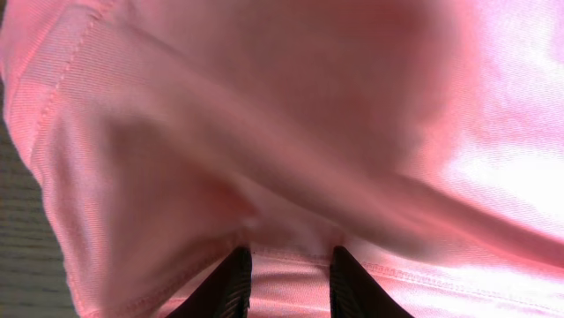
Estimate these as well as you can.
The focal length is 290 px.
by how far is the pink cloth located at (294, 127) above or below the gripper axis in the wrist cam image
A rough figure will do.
41 mm up
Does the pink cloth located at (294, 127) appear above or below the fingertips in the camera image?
above
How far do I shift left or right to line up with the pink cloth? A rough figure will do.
4 mm right
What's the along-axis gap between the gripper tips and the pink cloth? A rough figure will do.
15 mm
